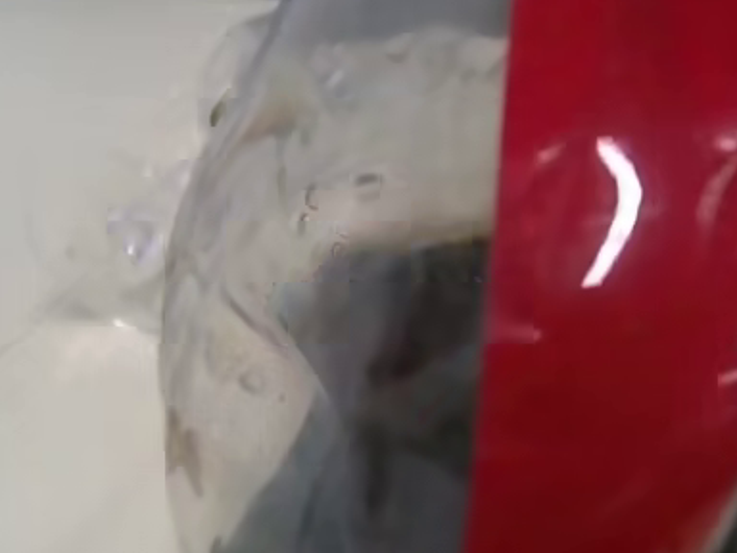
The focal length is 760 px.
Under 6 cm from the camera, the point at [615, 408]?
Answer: no
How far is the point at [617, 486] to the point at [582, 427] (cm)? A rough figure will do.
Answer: 1 cm
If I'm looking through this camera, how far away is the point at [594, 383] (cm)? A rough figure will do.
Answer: 12 cm
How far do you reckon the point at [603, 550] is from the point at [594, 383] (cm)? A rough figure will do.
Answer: 3 cm
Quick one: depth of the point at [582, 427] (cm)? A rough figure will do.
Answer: 11 cm
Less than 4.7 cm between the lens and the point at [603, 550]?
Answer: no
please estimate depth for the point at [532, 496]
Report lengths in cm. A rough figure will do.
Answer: 10 cm
